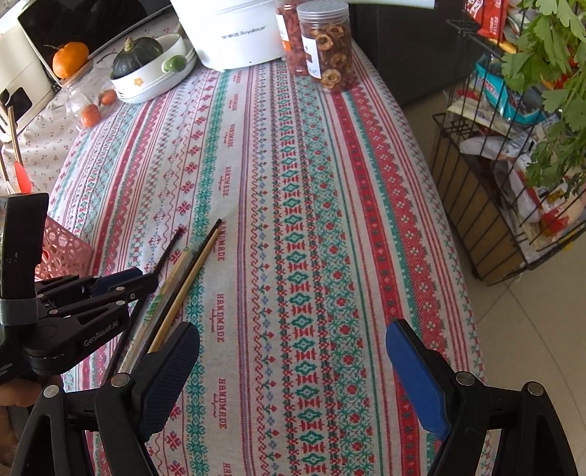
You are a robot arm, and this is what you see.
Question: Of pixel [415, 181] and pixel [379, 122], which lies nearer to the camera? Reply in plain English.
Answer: Looking at pixel [415, 181] and pixel [379, 122], what sits nearer the lens is pixel [415, 181].

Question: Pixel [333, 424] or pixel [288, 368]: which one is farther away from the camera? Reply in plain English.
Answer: Of pixel [333, 424] and pixel [288, 368], the more remote from the camera is pixel [288, 368].

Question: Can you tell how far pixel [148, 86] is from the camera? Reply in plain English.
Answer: The camera is separated from pixel [148, 86] by 35.2 cm.

